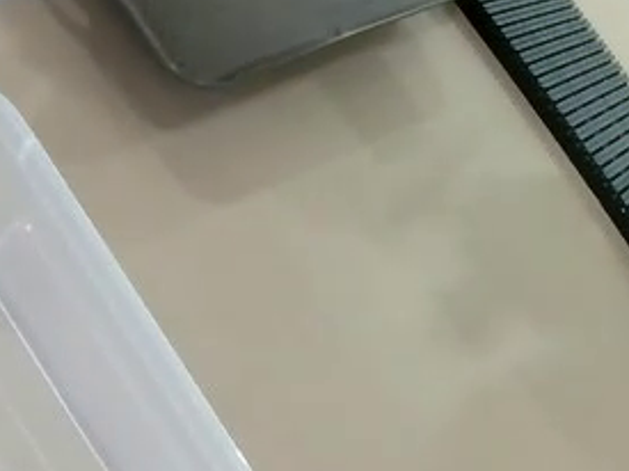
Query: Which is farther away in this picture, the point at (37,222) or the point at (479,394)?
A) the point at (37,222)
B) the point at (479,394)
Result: B) the point at (479,394)
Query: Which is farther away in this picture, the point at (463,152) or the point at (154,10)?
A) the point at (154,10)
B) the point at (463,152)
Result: B) the point at (463,152)
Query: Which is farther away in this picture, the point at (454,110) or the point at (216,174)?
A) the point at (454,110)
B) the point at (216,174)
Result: A) the point at (454,110)
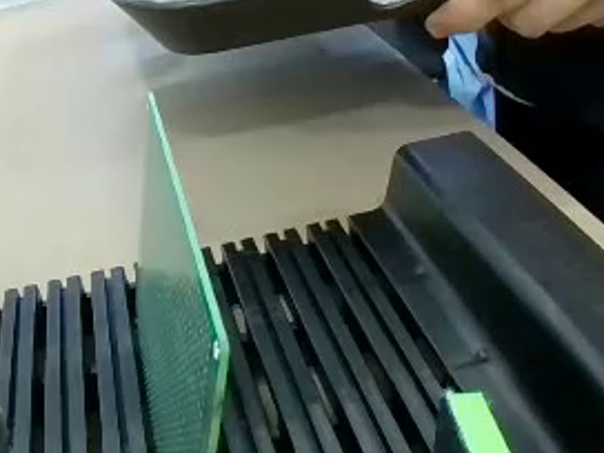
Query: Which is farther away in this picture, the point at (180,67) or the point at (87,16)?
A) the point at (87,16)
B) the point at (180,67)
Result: A) the point at (87,16)
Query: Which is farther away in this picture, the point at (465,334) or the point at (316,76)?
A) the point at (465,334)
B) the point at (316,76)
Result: B) the point at (316,76)
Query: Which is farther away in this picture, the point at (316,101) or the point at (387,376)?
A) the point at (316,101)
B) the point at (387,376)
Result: A) the point at (316,101)
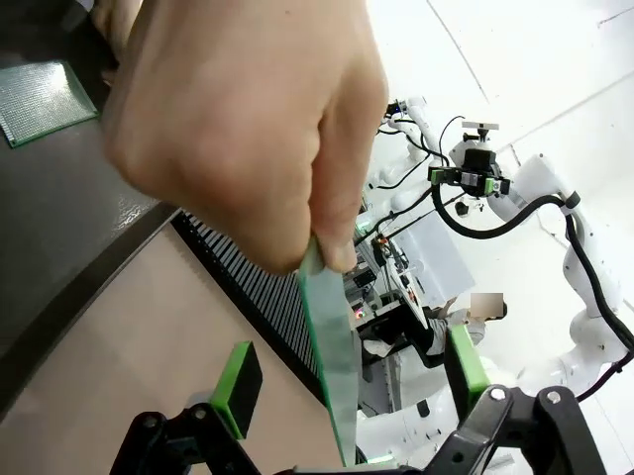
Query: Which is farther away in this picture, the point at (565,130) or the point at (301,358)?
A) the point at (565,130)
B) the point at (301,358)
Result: A) the point at (565,130)
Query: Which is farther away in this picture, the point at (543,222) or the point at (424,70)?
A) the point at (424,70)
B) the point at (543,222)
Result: B) the point at (543,222)
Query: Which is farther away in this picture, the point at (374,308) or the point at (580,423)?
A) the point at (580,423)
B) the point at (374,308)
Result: B) the point at (374,308)
